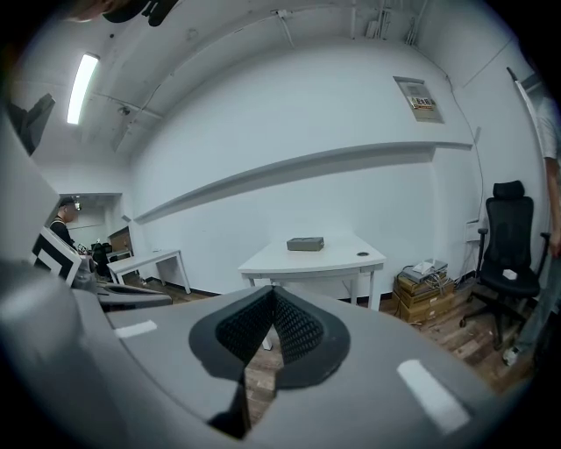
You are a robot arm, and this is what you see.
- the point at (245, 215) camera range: 1388mm
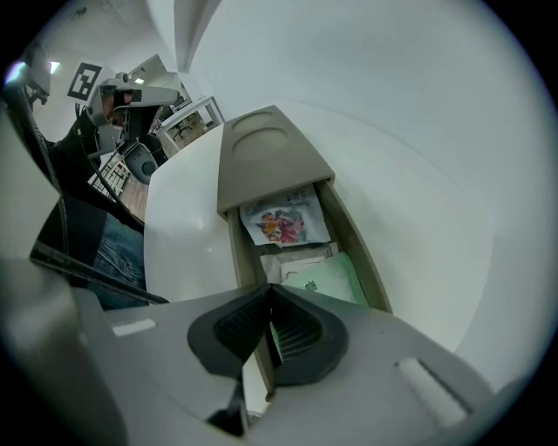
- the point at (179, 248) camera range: 201mm
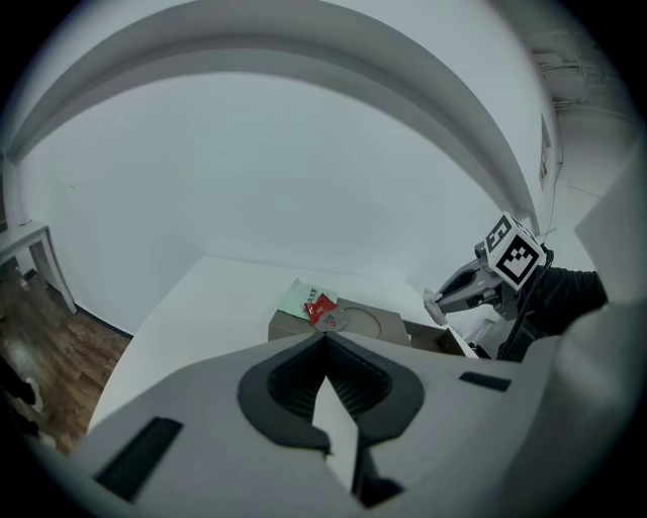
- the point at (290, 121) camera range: 318mm
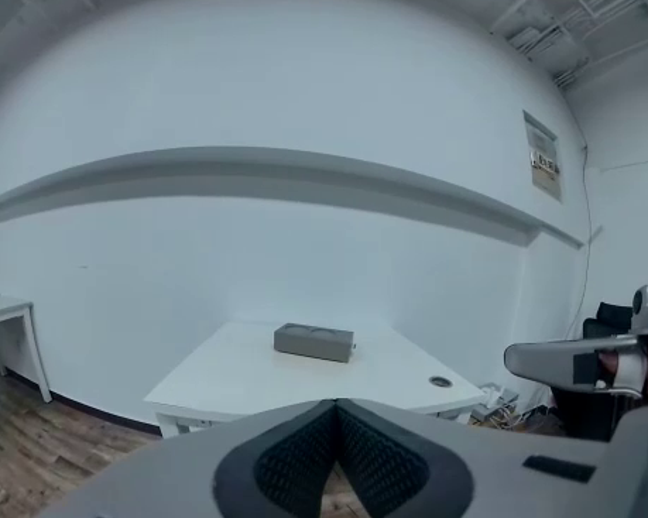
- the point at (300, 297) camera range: 950mm
